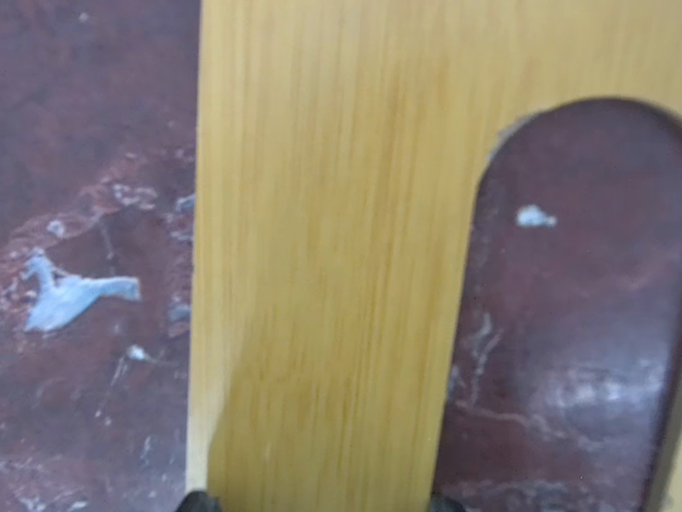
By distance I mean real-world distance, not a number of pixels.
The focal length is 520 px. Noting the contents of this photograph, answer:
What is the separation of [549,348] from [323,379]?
3.8 cm

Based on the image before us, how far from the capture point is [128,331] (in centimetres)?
9.9

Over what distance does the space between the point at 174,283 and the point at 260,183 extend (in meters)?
0.025

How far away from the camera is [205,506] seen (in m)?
0.096

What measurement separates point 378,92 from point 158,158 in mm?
40

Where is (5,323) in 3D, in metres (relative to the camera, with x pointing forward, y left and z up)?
(0.102, 0.067, -0.012)

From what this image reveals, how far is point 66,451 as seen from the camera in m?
0.108

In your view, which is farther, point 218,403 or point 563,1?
point 218,403

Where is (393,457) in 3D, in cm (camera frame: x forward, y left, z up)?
(9.6, -0.9, -3.3)

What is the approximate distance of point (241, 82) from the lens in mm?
84

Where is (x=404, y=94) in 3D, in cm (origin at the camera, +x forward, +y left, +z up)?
(8.2, -1.0, 2.4)

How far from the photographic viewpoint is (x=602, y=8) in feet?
0.249

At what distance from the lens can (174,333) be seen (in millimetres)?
98

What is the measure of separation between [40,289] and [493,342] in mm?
84

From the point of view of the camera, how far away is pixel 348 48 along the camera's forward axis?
0.265 feet

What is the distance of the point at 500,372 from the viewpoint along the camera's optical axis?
9.1 cm

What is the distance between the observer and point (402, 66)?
0.081m

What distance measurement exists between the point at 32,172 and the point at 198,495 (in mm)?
63

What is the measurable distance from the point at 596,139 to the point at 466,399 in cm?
4.5
